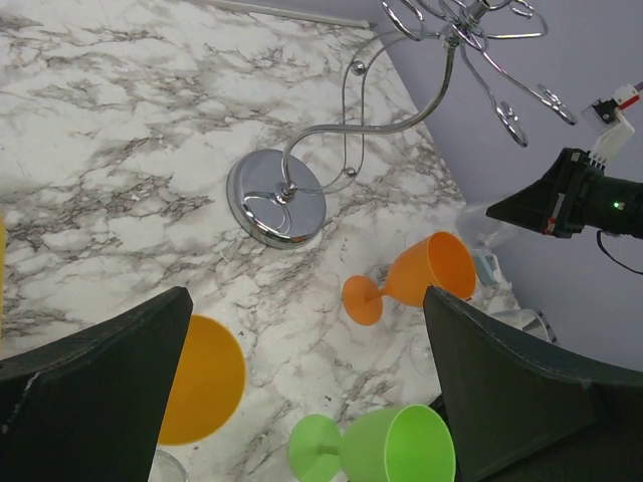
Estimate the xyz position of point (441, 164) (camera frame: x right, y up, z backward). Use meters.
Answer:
(0.251, 0.176, -0.844)

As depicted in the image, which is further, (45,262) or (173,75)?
(173,75)

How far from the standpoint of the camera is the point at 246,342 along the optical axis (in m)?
0.455

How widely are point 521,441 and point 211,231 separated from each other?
44.4cm

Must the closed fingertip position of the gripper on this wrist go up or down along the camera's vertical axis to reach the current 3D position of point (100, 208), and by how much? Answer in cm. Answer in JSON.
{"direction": "up", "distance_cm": 5.9}

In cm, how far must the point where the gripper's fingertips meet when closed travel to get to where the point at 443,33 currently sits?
27.5

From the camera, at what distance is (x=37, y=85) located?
426mm

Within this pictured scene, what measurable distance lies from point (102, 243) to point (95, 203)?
0.151 ft

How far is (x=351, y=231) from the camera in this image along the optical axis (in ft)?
2.023

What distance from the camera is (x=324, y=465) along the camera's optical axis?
0.451m

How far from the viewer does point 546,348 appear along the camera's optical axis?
0.087 metres

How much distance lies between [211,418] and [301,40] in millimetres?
681

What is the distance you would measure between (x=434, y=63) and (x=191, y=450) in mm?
849

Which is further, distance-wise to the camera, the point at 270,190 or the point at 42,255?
the point at 270,190

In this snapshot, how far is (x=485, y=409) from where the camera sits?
95 millimetres

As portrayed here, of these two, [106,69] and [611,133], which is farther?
[106,69]

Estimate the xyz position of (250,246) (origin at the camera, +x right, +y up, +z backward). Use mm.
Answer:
(-95, -1, -504)

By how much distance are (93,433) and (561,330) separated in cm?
92.9

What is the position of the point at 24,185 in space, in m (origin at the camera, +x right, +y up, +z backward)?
(-0.296, 0.060, -0.383)

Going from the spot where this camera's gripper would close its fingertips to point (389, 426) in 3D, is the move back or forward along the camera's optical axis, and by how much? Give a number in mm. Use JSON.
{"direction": "forward", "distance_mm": 175}

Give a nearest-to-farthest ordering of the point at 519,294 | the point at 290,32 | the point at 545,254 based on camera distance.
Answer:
the point at 290,32 < the point at 545,254 < the point at 519,294

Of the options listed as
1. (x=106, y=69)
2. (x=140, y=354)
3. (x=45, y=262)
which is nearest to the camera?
(x=140, y=354)

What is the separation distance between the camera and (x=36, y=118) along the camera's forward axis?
41.2cm

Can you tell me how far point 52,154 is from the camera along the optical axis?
0.409m

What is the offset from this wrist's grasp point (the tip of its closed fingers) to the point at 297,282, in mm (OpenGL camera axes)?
(-29, -30, -376)

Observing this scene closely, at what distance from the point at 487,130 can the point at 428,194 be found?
19.5cm

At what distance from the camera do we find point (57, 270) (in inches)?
14.69
